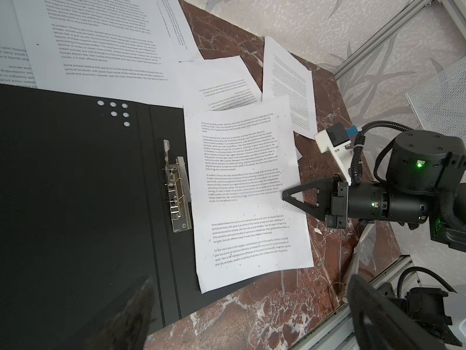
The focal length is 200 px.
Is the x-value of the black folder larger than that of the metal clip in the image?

no

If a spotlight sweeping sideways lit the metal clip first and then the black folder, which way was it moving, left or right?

left

